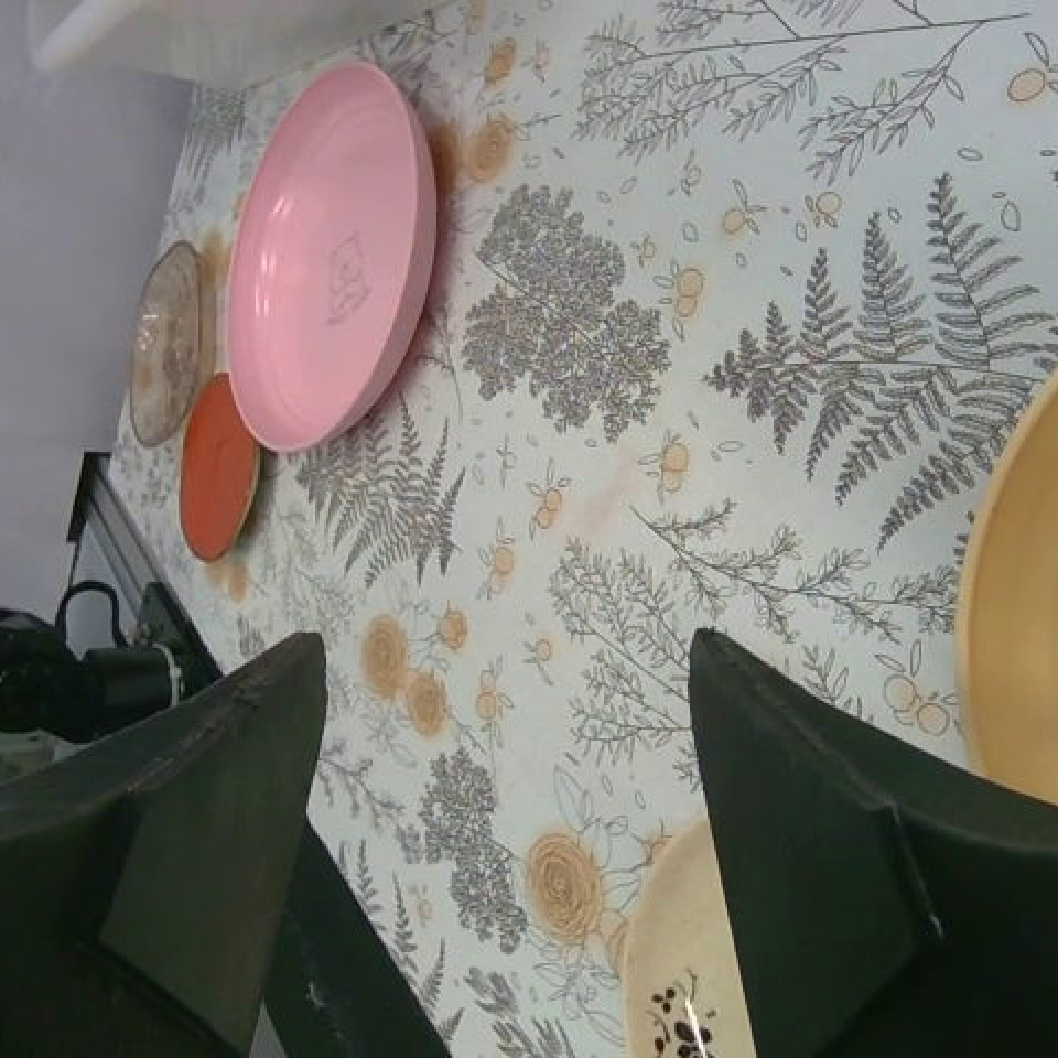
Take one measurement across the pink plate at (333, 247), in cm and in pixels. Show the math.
Real span ≈ 19.2 cm
Edge pixels: (294, 449), (371, 67)
Apparent span = √((371 − 294)² + (449 − 67)²) = 390 px
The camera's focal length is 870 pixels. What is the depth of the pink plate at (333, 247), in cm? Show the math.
Depth = focal length × real span / apparent span = 870 × 19.2 / 390 = 42.8 cm
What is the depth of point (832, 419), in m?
0.253
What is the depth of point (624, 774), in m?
0.303
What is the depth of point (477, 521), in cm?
37.3
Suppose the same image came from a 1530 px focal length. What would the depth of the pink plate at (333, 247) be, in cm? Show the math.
Depth = focal length × real span / apparent span = 1530 × 19.2 / 390 = 75.3 cm
